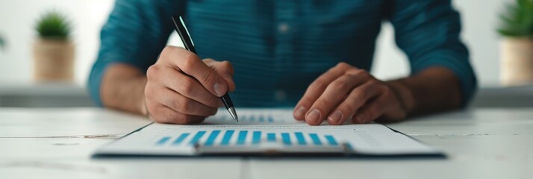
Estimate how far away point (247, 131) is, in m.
0.492
